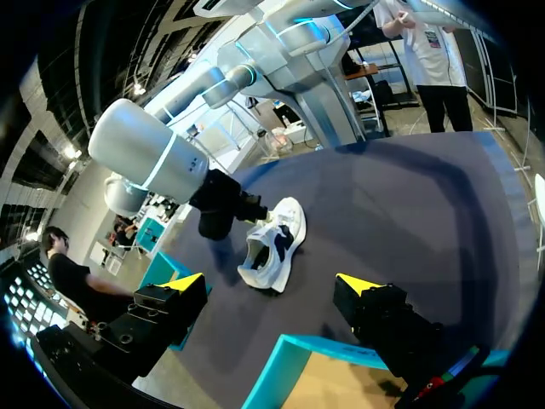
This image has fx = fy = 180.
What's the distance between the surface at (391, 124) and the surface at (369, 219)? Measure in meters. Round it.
Approximately 1.99 m.
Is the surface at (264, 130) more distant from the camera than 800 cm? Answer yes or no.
No.
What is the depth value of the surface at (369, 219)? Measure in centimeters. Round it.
Roughly 40 cm.
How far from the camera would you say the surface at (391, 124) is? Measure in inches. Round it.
Depth: 64 in.
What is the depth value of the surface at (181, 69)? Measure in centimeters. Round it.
Somewhere near 357 cm.
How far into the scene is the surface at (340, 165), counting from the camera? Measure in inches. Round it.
Depth: 23 in.
